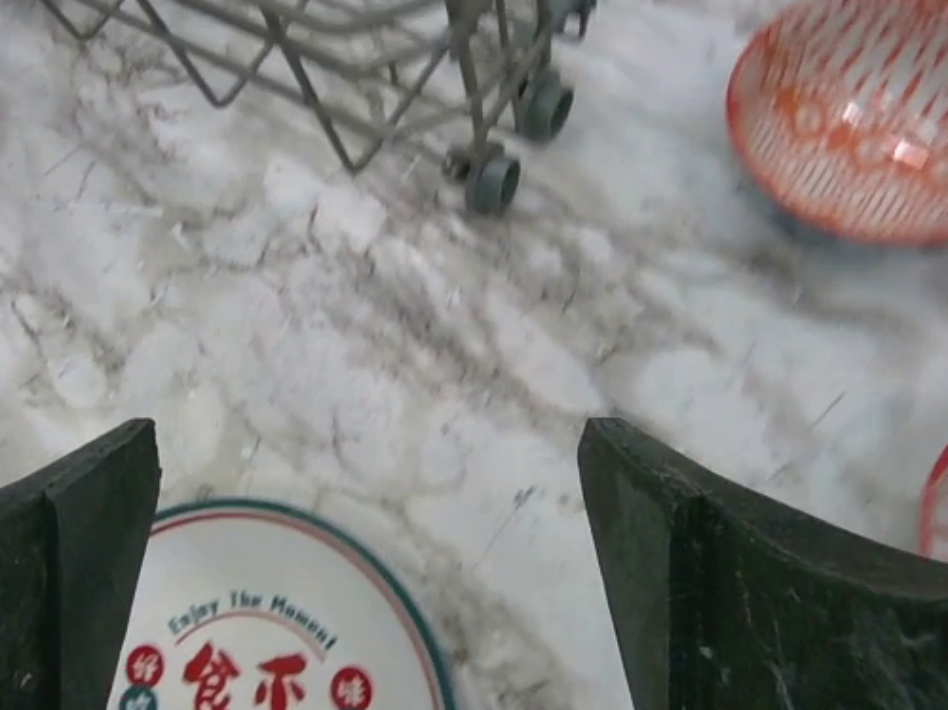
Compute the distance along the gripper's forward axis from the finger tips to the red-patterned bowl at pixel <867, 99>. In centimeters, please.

~21cm.

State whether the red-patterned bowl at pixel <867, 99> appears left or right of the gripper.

Right.

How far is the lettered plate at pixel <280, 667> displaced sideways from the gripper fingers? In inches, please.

Left by 2in.

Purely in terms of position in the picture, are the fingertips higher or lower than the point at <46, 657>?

Higher.

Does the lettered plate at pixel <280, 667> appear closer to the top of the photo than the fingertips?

No.

